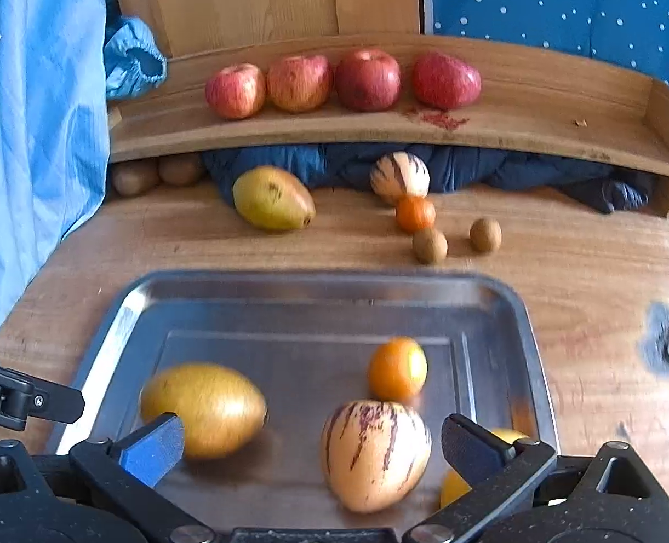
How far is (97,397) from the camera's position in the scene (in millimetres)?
233

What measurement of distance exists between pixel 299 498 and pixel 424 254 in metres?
0.194

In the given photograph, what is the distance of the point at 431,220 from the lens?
329mm

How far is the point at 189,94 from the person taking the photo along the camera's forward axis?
0.438 metres

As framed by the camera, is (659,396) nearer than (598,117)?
Yes

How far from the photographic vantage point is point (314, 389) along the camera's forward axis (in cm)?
23.7

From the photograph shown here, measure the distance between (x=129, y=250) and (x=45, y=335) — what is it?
11.6 centimetres

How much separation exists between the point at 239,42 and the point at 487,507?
0.494 metres

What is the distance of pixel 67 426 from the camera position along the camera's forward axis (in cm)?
20.6

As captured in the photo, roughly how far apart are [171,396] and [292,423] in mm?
72

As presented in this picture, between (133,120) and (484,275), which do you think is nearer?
(484,275)

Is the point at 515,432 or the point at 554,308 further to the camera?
the point at 554,308

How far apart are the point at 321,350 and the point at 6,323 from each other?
307 millimetres

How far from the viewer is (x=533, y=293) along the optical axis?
0.924ft

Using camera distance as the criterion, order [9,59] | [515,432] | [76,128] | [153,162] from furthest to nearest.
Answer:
[153,162], [76,128], [9,59], [515,432]

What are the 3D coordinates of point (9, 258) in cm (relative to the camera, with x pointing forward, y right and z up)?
(30.5, -31.3, 2.3)

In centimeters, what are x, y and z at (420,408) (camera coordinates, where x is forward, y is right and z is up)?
(22.2, 5.0, -7.7)

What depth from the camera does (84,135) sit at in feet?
1.186

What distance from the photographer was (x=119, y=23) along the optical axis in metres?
0.380

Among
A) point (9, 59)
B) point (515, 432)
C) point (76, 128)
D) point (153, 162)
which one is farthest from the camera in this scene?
point (153, 162)

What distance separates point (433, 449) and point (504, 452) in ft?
0.419

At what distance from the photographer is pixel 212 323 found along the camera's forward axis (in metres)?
0.280

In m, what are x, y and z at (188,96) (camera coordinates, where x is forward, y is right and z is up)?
(0.440, -0.171, 0.215)
